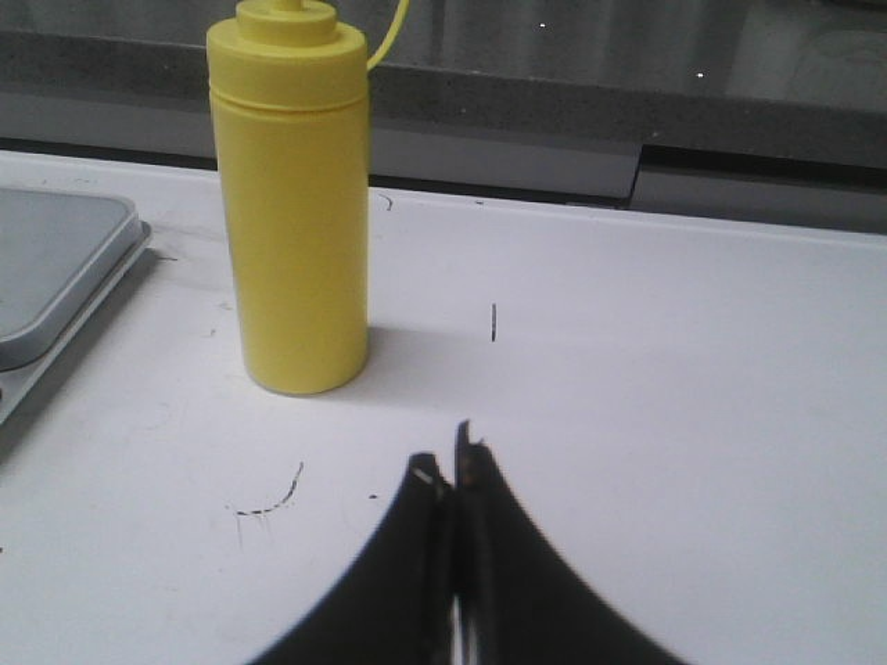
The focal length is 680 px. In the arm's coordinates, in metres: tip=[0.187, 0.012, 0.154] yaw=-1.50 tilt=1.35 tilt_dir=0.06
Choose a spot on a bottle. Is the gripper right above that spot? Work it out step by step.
Bottle: pixel (287, 65)
Where the gripper would land: below the image
Offset right in the image ≈ -0.058 m
Offset up in the image ≈ 0.172 m
Image right, in the arm's axes = (cos(yaw), sin(yaw)) = (cos(-1.50), sin(-1.50)) = (0.071, -0.997)
Image up, in the arm's axes = (-sin(yaw), cos(yaw)) = (0.997, 0.071)
Move = offset right * image right + offset up * image up = -0.058 * (0.071, -0.997) + 0.172 * (0.997, 0.071) = (0.167, 0.070) m
Goal = tip + move = (0.187, 0.012) + (0.167, 0.070) = (0.354, 0.082) m
Length of the move = sqrt(0.167^2 + 0.070^2) = 0.181 m
Lined up (within 0.02 m)? 0.181 >= 0.02, so no
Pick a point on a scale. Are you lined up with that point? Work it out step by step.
Scale: pixel (69, 245)
Where the gripper would land: below the image
Offset right in the image ≈ -0.198 m
Offset up in the image ≈ 0.245 m
Image right, in the arm's axes = (cos(yaw), sin(yaw)) = (cos(-1.50), sin(-1.50)) = (0.071, -0.997)
Image up, in the arm's axes = (-sin(yaw), cos(yaw)) = (0.997, 0.071)
Move = offset right * image right + offset up * image up = -0.198 * (0.071, -0.997) + 0.245 * (0.997, 0.071) = (0.230, 0.215) m
Goal = tip + move = (0.187, 0.012) + (0.230, 0.215) = (0.417, 0.227) m
Length of the move = sqrt(0.230^2 + 0.215^2) = 0.315 m
Lined up (within 0.02 m)? 0.315 >= 0.02, so no
